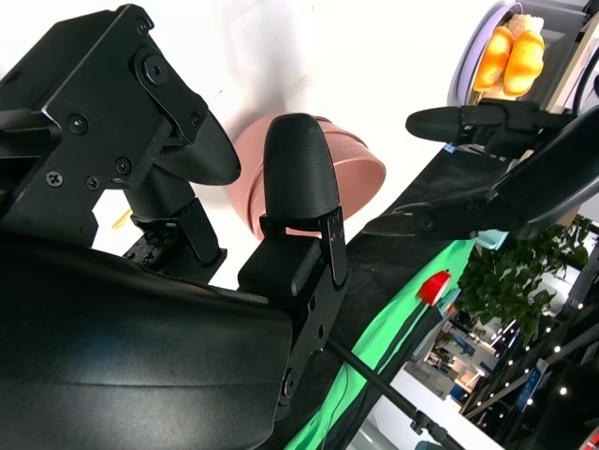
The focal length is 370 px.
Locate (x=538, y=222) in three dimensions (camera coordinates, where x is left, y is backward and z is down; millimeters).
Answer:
(-141, -218, -3)

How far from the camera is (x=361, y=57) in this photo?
1.338 feet

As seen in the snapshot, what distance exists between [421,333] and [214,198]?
121.5 centimetres

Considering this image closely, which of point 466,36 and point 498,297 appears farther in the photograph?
point 498,297

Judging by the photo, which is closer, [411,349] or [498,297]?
[411,349]

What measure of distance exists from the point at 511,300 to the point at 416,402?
2.125m

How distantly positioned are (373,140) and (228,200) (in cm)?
27.3

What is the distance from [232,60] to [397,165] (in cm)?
44.1

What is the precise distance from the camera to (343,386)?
2.704 ft

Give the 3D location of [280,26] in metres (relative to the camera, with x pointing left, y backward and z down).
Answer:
(0.018, -0.298, -0.163)

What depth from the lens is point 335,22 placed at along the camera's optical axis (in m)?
0.345

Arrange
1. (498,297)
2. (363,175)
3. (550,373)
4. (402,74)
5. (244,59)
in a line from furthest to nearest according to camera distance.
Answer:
(550,373) → (498,297) → (402,74) → (363,175) → (244,59)

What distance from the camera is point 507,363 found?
6.643m

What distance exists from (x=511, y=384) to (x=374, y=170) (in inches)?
303.41

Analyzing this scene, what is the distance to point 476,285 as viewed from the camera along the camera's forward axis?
363.2cm

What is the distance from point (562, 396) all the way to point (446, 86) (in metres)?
6.073

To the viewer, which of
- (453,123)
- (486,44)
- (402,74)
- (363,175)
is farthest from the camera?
(486,44)

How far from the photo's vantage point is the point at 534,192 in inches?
8.69

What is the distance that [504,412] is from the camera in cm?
637.7

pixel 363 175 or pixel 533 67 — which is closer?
pixel 363 175

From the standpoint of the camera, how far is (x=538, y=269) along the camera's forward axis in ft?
11.795

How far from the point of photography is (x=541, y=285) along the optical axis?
3.764m

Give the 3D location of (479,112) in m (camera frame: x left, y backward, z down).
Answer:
(-0.119, -0.246, -0.077)
